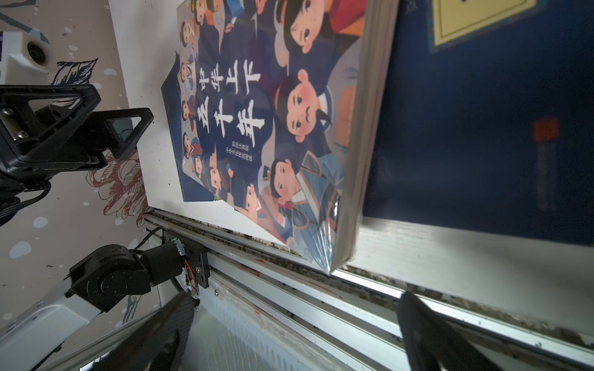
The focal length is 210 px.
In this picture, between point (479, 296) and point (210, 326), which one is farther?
point (210, 326)

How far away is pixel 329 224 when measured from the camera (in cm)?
11.5

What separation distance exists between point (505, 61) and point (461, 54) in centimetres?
1.6

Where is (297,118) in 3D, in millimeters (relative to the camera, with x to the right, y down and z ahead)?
(1, -34, 120)

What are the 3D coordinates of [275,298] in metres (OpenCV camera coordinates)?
(-0.023, 0.125, 0.240)

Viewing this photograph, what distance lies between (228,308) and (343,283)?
225mm

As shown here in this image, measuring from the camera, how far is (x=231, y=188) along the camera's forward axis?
186 millimetres

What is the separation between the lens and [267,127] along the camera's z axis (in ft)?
0.462

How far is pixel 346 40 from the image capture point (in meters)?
0.092

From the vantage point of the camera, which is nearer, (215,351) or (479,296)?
(479,296)

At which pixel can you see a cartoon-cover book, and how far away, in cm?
[273, 128], 13.6 cm

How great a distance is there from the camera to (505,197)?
0.088 m

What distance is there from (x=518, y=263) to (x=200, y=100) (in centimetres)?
26.0

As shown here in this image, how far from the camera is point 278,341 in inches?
9.58

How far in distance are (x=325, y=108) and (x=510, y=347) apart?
0.503 ft

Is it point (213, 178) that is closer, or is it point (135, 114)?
point (213, 178)

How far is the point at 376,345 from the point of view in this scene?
161 millimetres

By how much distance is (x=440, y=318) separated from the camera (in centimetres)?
7.6
